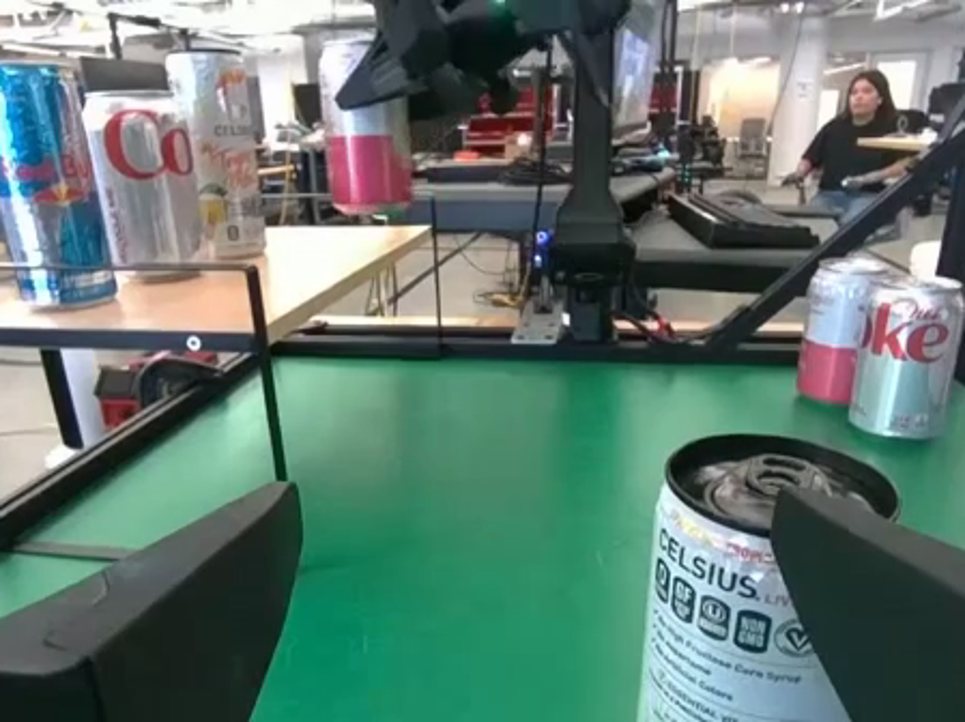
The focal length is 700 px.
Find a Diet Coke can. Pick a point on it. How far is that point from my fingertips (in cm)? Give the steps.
Where the fingertips would meet: at (541, 514), depth: about 11.0 cm
Diet Coke can: at (912, 334), depth: about 51.7 cm
Forward = object depth - fingertip depth = 51.7 - 11.0 = 40.7 cm
Right of the fingertips: about 31.6 cm
Down from the fingertips: about -6.3 cm
Straight-line distance = sqrt(forward^2 + right^2 + down^2) = sqrt(40.7^2 + 31.6^2 + (-6.3)^2) = 51.9 cm
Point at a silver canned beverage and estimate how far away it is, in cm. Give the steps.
Location: (134, 121)
Edges: (129, 90), (162, 261)
Size in the image = sqrt((162 - 129)^2 + (261 - 90)^2) = 174 px
Real size: about 11.0 cm
Distance from the camera = focal length * real size / size in the image = 700 * 11.0 / 174 = 44.3 cm
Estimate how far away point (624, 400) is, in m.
0.629
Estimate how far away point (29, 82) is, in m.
0.359
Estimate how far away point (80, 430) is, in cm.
261.7
